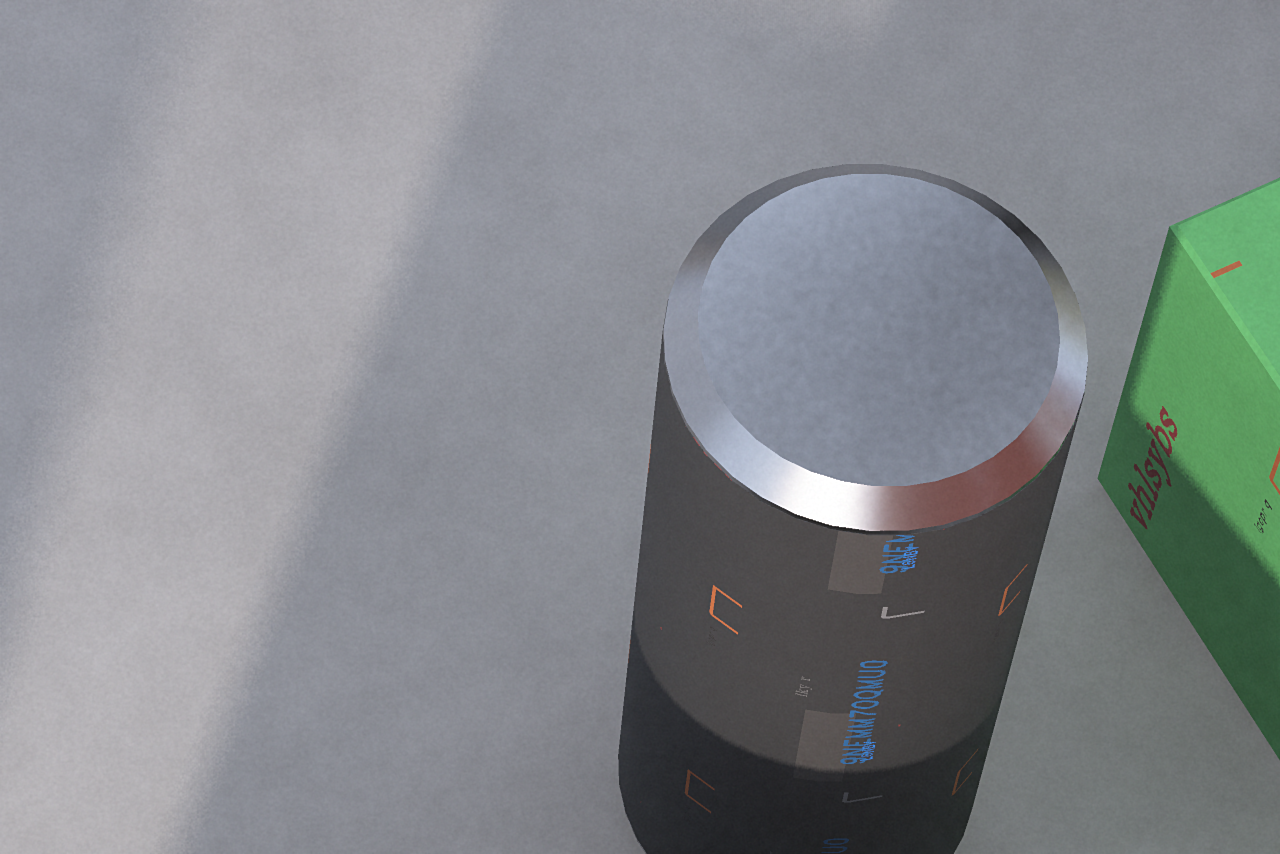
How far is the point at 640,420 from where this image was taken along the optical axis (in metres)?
0.710

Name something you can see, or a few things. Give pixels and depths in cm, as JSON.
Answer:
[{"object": "can", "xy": [842, 514], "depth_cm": 55.4}]

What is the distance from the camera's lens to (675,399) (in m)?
0.563

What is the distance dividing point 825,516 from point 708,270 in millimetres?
36

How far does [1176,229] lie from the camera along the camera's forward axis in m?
0.642

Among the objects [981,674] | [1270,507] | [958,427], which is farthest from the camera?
[1270,507]

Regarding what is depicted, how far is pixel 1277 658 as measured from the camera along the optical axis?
0.670 m

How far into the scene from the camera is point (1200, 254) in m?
0.640

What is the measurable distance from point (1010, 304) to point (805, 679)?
0.195 ft

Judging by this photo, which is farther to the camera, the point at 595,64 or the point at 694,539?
the point at 595,64

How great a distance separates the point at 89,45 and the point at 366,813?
0.471 feet

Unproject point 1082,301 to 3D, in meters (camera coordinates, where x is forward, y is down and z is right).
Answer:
(0.724, -0.020, 0.070)

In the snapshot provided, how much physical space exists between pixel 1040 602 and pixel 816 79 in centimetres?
10.0

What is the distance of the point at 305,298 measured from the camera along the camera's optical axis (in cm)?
71.8

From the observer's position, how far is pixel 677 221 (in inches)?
28.66

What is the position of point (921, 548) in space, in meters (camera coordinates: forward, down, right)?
(0.560, 0.015, 0.035)

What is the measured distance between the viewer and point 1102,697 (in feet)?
2.265

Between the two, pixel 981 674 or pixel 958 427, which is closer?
pixel 958 427
